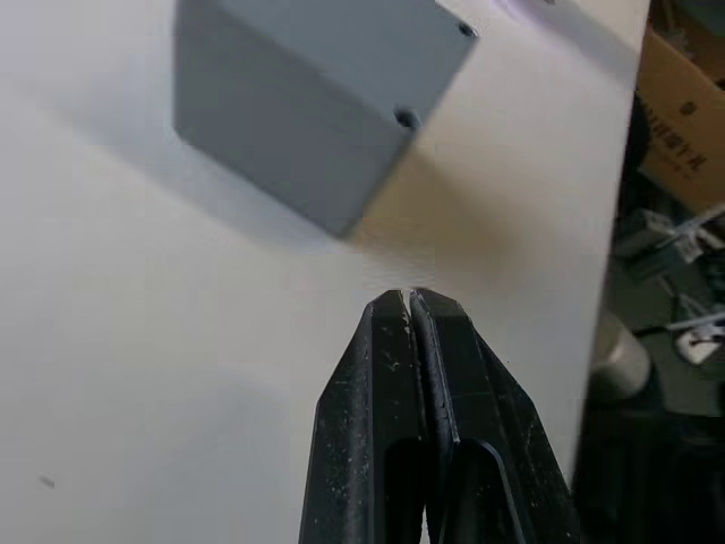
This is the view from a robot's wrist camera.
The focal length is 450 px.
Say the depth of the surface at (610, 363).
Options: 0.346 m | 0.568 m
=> 0.346 m
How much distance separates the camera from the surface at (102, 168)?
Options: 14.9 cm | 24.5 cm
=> 14.9 cm
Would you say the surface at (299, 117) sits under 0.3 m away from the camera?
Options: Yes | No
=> Yes
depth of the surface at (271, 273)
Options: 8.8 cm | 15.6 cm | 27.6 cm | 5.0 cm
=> 15.6 cm
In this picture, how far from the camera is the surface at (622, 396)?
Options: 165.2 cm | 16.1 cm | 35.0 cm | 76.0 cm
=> 35.0 cm
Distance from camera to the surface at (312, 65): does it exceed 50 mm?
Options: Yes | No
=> Yes
